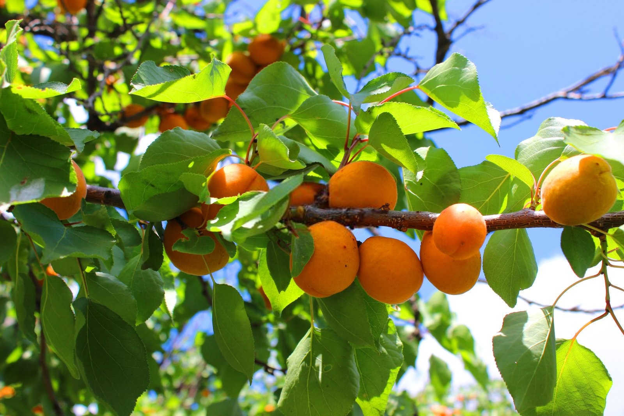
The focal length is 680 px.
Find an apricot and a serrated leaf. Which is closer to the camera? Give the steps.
Apricot: at (329, 261), depth: about 39.5 cm
Serrated leaf: at (59, 321), depth: about 46.2 cm
Depths: 39.5 < 46.2
Answer: apricot
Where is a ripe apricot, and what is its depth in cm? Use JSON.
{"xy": [579, 190], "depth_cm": 37.5}
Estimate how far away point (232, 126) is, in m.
0.488
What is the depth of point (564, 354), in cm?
48.2
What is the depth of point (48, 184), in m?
0.381
